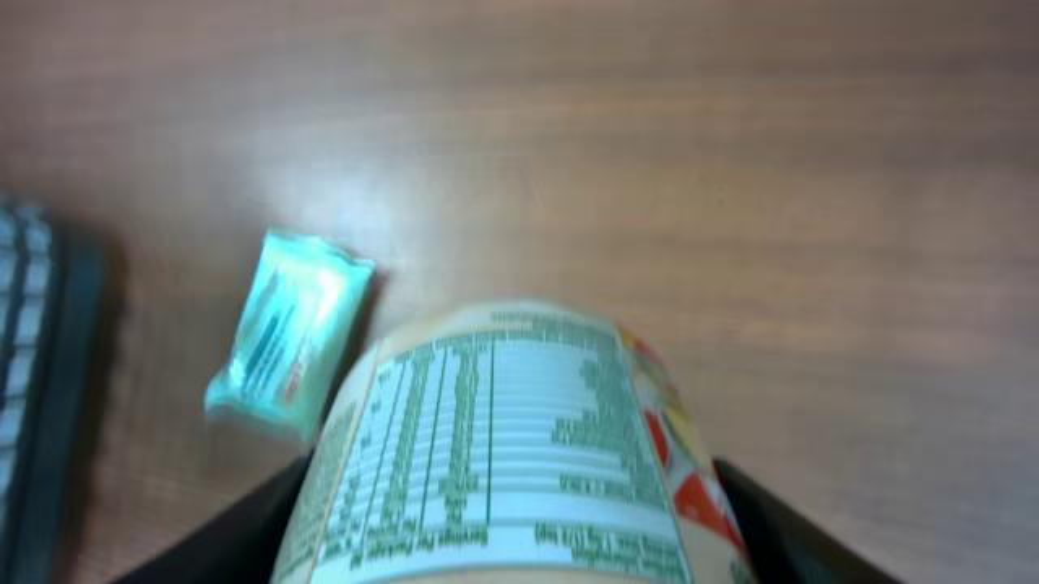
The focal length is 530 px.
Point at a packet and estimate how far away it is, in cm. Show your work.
Position in the image: (271, 383)
Opposite edges: (257, 421), (322, 241)
Size in the image = sqrt((322 - 257)^2 + (421 - 241)^2) = 191 px
True size: about 12.5 cm
Depth = focal length * true size / size in the image = 530 * 12.5 / 191 = 34.7 cm
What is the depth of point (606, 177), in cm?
32.3
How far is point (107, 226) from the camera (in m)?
0.430
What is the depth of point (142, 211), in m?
0.422
